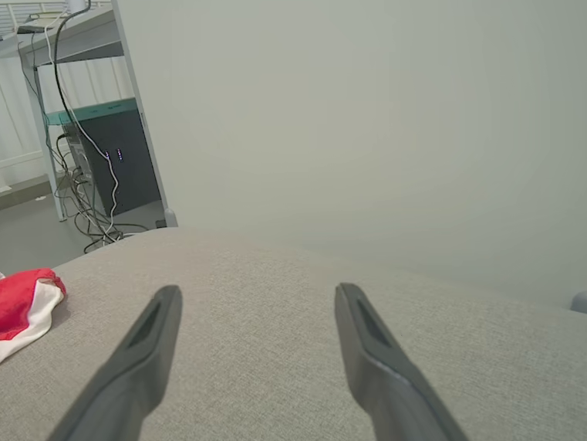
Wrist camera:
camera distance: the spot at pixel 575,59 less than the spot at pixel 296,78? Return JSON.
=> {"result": true}
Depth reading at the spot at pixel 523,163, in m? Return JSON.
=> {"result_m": 0.562}
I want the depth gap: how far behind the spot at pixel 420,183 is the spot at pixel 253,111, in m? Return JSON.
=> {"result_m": 0.136}
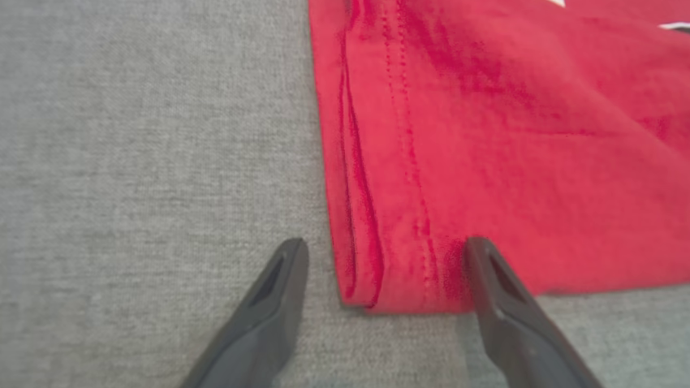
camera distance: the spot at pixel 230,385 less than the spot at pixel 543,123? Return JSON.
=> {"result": true}
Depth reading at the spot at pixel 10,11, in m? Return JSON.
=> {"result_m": 0.127}
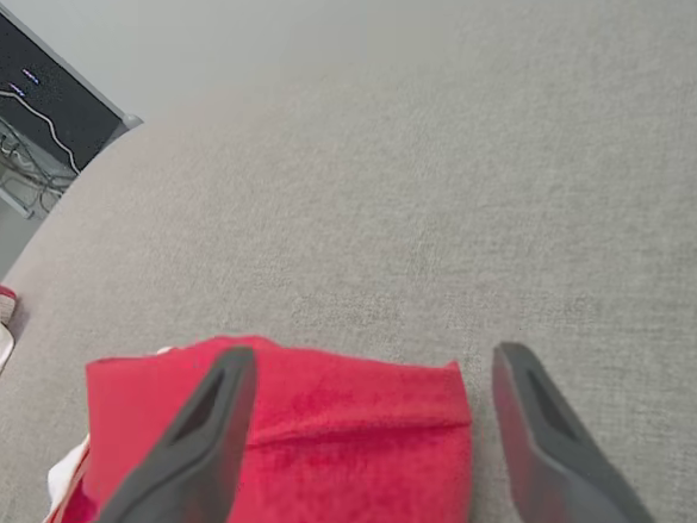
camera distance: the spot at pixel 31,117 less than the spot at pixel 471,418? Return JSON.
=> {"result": false}
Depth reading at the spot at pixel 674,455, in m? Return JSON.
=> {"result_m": 0.144}
